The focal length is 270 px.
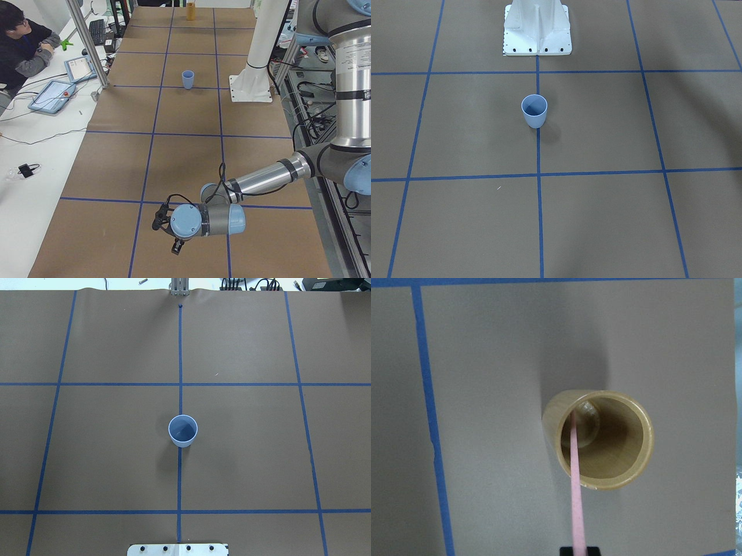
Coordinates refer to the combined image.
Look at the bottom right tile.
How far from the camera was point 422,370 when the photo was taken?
0.305 metres

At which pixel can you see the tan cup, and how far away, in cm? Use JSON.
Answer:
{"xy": [625, 469], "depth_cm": 22.7}

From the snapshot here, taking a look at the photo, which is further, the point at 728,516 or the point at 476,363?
the point at 728,516

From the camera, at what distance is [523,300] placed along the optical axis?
314mm

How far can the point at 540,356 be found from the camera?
1.062 ft

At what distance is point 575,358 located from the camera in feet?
1.084

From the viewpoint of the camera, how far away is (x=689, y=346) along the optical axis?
35.1 centimetres

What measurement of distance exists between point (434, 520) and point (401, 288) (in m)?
0.269

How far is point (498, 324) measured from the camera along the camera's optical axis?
31.3 centimetres

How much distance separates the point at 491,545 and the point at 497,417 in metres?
0.162

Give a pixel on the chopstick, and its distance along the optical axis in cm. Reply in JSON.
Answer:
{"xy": [576, 492], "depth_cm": 18.4}

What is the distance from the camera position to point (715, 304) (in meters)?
0.350

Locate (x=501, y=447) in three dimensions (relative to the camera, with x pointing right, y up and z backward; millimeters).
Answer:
(-68, -38, -328)

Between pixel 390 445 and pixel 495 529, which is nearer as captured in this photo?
pixel 390 445

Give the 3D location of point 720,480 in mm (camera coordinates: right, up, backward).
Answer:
(231, -91, -377)

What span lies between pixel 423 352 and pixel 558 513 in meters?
0.255

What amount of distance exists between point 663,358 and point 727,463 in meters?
0.176

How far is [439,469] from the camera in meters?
0.319

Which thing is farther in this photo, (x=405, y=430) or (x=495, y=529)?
(x=495, y=529)
